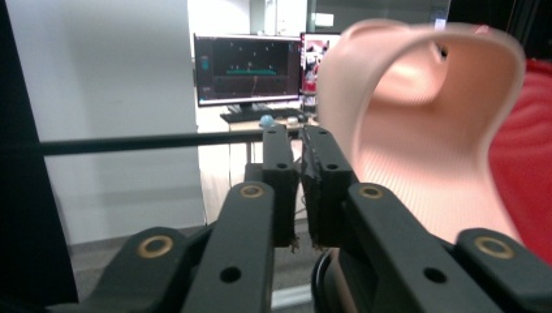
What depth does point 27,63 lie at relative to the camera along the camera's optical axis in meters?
1.211

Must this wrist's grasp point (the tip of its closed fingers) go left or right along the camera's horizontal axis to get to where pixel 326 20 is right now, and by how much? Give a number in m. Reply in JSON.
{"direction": "right", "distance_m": 0.817}

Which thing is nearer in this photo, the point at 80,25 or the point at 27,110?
the point at 27,110

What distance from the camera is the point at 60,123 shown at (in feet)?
4.327

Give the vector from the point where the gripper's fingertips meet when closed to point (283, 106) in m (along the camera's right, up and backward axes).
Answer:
(0.032, 0.306, -1.599)

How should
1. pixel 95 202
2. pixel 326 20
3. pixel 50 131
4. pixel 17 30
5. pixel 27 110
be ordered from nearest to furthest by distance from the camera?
1. pixel 27 110
2. pixel 17 30
3. pixel 50 131
4. pixel 95 202
5. pixel 326 20

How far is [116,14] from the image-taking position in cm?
124.8

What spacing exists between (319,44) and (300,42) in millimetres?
118

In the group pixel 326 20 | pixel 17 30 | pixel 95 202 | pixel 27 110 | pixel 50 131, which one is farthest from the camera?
pixel 326 20

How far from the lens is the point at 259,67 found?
5.139ft

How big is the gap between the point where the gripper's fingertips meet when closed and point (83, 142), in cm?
97.9

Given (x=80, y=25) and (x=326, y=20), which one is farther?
(x=326, y=20)

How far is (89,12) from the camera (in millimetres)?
1216

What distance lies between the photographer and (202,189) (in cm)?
165.9

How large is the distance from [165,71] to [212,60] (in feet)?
0.771

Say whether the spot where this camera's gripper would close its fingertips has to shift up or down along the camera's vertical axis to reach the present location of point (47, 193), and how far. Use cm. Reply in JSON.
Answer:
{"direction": "down", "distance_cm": 11.9}

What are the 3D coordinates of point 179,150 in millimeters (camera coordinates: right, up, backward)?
(-525, 33, -1527)

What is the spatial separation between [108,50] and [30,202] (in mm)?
736

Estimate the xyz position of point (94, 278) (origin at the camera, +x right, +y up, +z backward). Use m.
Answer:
(-0.915, -0.612, -1.411)

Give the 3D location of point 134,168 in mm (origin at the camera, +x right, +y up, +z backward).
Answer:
(-746, -64, -1486)

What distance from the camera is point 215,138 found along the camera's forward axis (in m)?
0.975

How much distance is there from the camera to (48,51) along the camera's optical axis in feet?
3.998

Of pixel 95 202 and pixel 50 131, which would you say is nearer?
pixel 50 131

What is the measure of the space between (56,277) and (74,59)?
91.1 cm

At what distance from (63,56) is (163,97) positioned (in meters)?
0.440

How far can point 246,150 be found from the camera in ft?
5.533

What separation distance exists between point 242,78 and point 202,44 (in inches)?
10.64
